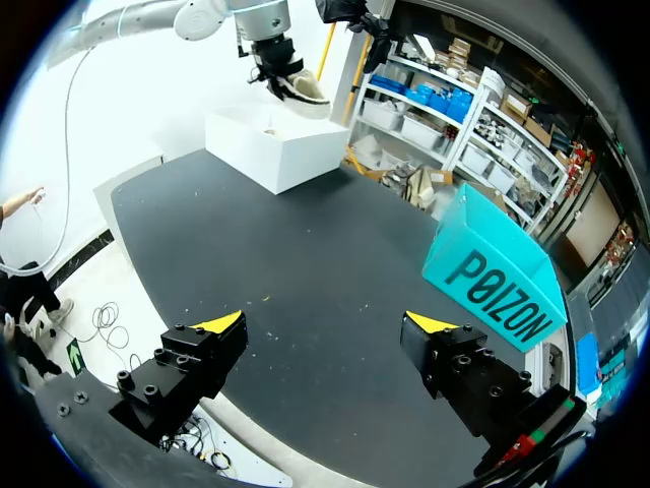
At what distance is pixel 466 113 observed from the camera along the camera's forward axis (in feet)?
4.647

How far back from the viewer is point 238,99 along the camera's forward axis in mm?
1294

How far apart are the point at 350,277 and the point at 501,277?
30.5 cm

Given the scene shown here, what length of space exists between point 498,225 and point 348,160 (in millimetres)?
2079

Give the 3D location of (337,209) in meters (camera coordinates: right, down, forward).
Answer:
(0.032, -0.076, 0.523)

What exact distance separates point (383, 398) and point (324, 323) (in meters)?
0.149

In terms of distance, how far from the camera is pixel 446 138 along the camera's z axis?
69.62 inches

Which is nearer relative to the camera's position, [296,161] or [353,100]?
[296,161]

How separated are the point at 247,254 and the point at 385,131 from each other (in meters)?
2.166

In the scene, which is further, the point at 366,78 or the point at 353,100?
the point at 353,100

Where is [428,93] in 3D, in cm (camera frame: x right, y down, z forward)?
(101.9, -145.5, 156.1)

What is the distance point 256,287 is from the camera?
32.7 centimetres

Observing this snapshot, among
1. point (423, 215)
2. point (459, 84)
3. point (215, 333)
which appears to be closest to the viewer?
point (215, 333)

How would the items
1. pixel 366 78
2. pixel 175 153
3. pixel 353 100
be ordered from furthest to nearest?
pixel 353 100, pixel 366 78, pixel 175 153

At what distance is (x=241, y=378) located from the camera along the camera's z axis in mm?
222

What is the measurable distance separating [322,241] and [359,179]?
33.1 centimetres

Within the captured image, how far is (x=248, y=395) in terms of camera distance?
0.683ft

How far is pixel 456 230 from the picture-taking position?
1.132ft

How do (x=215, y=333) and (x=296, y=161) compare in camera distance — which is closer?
(x=215, y=333)

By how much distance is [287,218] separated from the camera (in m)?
0.461

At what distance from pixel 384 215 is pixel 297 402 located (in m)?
0.484

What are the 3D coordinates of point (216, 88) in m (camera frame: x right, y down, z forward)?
(-0.766, -1.076, 1.094)

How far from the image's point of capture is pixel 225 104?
4.086 ft
